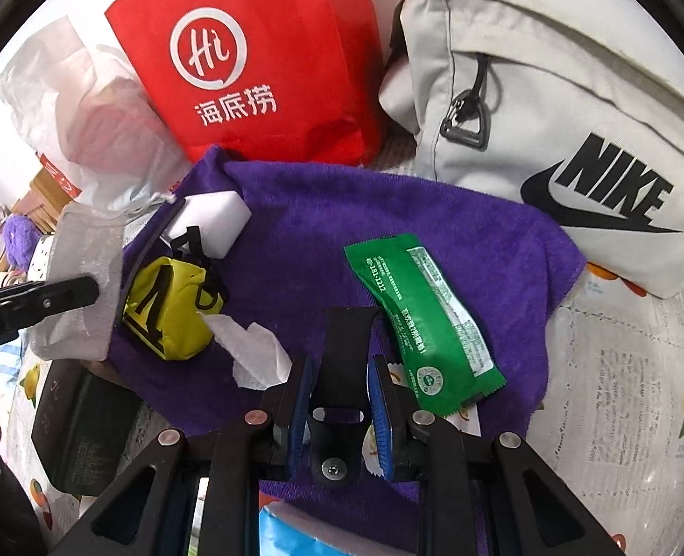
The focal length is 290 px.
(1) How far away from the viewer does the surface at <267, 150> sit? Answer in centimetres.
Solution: 25.3 centimetres
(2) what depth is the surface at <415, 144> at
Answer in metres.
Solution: 0.265 metres
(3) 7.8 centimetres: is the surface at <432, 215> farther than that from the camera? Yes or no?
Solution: Yes
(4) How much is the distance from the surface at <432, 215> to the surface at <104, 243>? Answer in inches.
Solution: 8.9 inches
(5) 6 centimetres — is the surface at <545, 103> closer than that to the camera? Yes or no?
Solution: No
